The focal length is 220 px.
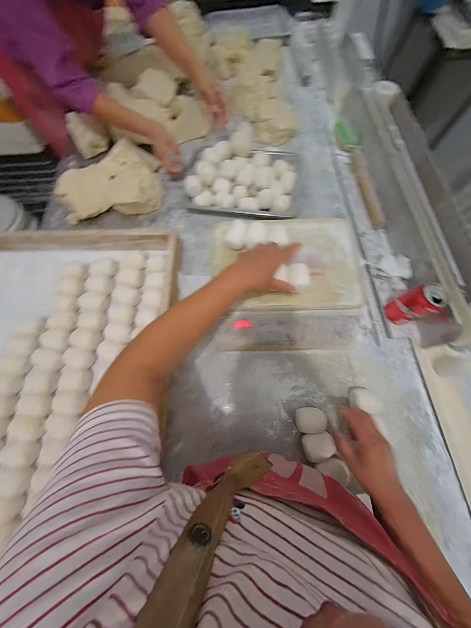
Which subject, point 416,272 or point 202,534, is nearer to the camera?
point 202,534

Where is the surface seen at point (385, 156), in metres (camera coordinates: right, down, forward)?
(0.428, -0.449, 0.623)

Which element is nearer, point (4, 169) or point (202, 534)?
point (202, 534)

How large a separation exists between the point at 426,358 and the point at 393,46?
197.3 centimetres

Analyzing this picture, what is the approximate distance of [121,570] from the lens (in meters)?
0.145

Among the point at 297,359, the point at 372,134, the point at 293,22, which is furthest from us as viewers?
the point at 293,22

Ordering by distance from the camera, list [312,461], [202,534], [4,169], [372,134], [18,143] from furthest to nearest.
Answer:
1. [4,169]
2. [18,143]
3. [372,134]
4. [312,461]
5. [202,534]

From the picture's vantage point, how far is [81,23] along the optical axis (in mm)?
582

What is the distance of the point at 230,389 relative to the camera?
513 mm

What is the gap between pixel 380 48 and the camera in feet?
4.580

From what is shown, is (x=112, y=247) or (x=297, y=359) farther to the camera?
(x=112, y=247)

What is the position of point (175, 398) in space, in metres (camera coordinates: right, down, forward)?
(-0.139, 0.194, 0.501)

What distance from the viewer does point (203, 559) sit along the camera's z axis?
17.3cm

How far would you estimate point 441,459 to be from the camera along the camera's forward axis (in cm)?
45.4

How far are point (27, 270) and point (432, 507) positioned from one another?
1.084 meters

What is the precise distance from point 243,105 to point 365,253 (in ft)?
2.316

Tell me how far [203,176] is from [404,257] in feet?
1.923

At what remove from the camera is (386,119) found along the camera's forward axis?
0.639 metres

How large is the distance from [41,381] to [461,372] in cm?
96.8

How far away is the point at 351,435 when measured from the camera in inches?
15.33

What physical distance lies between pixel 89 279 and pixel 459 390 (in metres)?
0.936

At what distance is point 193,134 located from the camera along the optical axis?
30.31 inches

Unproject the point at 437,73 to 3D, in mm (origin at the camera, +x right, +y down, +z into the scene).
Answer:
(994, -1185, 1075)
